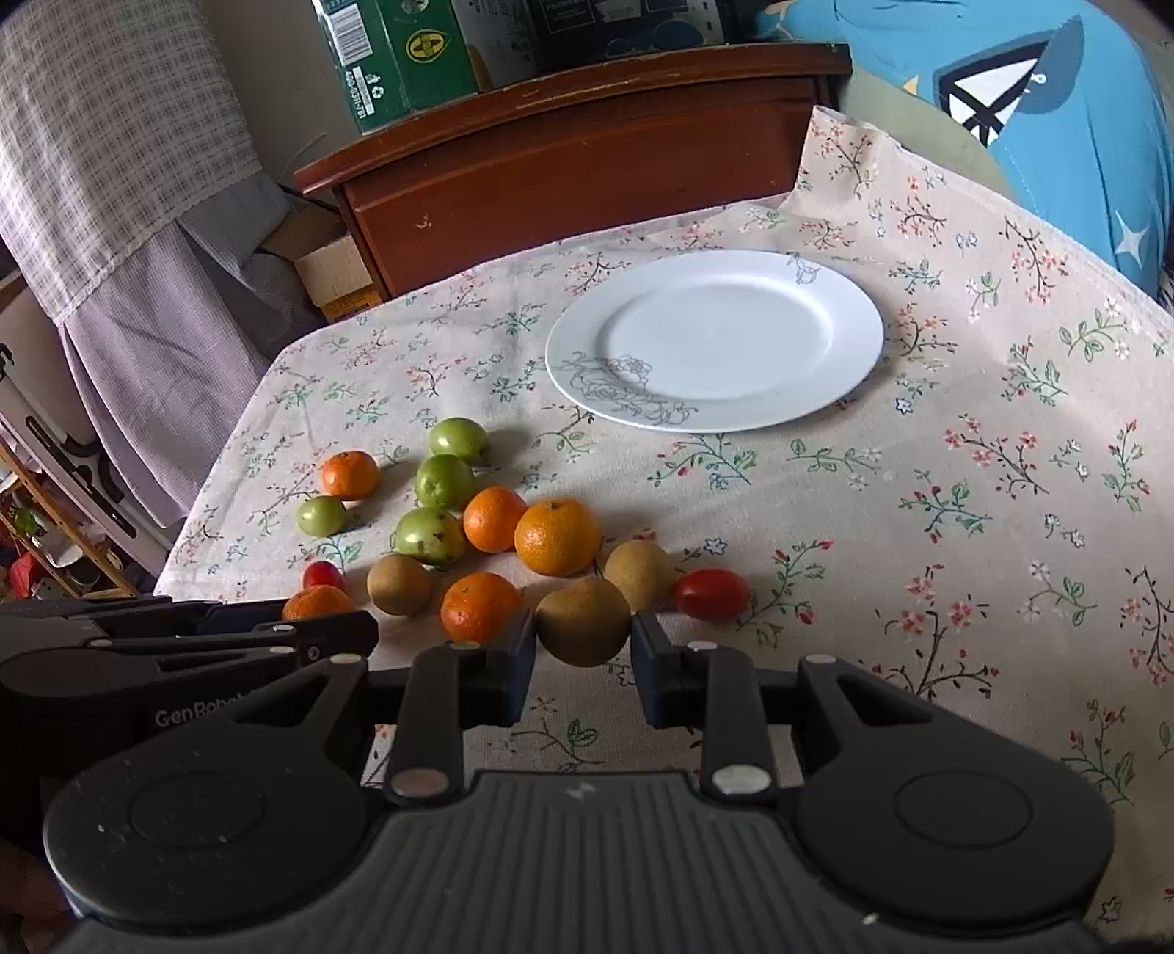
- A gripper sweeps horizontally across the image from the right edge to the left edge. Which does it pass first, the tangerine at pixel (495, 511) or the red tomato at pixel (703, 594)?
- The red tomato.
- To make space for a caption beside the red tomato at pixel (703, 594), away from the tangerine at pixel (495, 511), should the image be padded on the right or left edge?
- Right.
